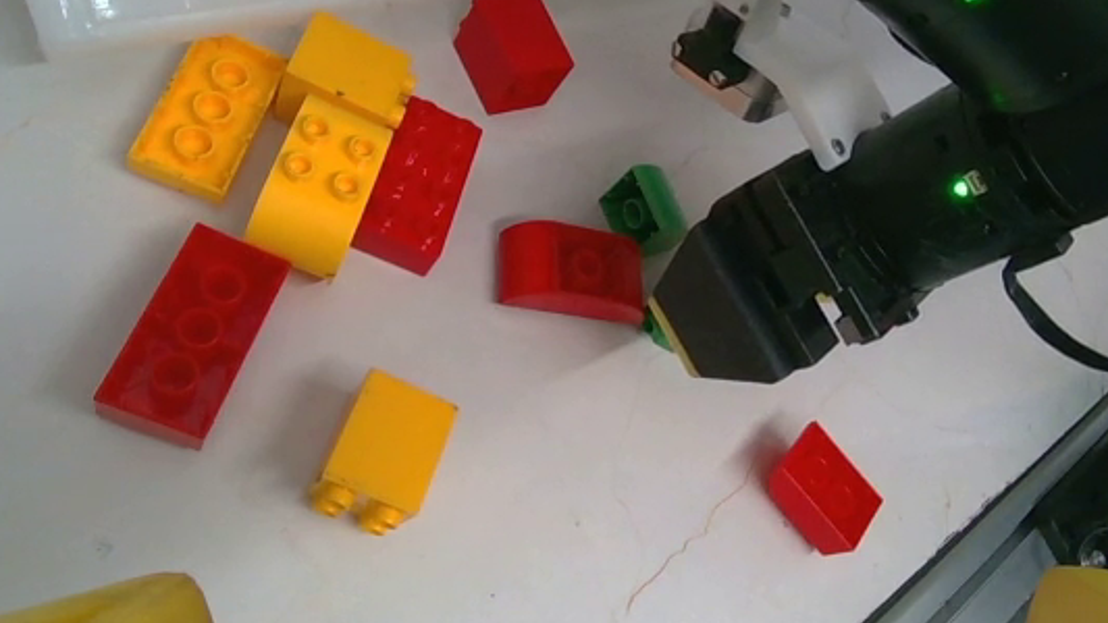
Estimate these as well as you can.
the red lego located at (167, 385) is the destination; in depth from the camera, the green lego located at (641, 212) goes closer
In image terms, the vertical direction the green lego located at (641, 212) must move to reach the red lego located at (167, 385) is down.
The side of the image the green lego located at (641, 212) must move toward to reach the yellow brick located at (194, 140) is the left.
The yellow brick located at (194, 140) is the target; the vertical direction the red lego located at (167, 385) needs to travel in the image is up.
